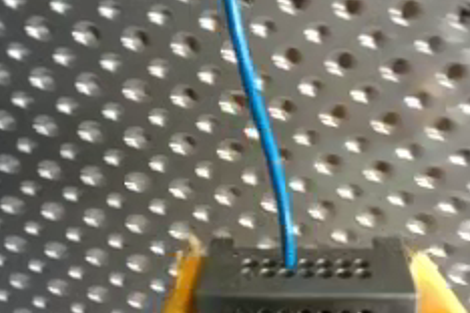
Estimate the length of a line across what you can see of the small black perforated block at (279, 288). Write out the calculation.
Physical size ~ 4.3 cm
Edge pixels: (195, 288), (414, 288)
Size in pixels = 414 - 195 = 219 px
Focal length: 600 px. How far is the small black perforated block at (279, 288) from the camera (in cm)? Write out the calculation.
Distance from the camera = focal length * physical size / size in pixels = 600 * 4.3 / 219 = 11.8 cm
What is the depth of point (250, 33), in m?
0.223
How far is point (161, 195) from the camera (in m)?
0.257
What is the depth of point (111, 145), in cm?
25.2
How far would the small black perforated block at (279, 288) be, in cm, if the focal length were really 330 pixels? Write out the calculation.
Distance from the camera = focal length * physical size / size in pixels = 330 * 4.3 / 219 = 6.5 cm
